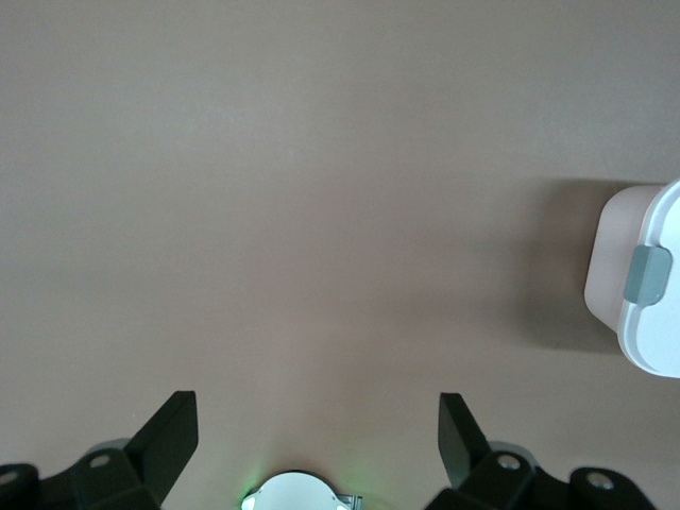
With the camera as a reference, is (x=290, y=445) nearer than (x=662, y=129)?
No

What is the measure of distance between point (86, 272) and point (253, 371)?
0.989 feet

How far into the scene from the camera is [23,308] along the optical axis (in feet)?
2.140

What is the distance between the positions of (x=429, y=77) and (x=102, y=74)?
45.5 cm

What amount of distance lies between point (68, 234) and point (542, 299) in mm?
726

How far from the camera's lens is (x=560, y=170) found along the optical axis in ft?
1.890

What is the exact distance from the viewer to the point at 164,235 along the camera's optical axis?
2.027 ft

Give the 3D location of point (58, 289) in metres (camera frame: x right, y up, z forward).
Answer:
(-0.448, -0.047, 0.643)

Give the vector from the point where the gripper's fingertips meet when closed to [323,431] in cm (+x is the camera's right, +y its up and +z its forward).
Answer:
(-2.2, -22.3, 51.5)

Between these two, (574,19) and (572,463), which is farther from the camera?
(572,463)

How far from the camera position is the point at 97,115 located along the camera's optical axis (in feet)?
1.915

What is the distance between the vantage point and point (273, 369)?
65.8cm

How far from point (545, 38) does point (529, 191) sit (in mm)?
201

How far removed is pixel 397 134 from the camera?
0.574 meters

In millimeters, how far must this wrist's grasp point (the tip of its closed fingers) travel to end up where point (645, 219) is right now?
456

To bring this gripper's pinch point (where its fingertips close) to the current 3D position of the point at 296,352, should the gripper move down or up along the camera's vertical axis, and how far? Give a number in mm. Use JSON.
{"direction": "down", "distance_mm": 84}

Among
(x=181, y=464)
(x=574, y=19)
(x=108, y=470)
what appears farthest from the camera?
(x=574, y=19)

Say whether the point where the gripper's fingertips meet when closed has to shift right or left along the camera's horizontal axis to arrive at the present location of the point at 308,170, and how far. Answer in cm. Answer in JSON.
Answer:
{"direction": "left", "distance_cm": 3.9}

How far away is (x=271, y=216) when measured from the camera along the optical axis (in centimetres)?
60.5

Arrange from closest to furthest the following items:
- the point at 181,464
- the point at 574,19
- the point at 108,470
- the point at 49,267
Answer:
the point at 108,470 < the point at 181,464 < the point at 574,19 < the point at 49,267

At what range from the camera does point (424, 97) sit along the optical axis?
0.562 m

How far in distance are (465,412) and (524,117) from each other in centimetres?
53.8

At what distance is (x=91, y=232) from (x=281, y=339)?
331 mm

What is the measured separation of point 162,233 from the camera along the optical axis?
0.617 meters

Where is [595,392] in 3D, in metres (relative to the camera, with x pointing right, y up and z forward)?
(0.399, -0.211, 0.646)

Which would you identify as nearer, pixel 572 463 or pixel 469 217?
pixel 469 217

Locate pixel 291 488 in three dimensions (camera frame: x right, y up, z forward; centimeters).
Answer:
(-8.6, -37.8, 67.7)
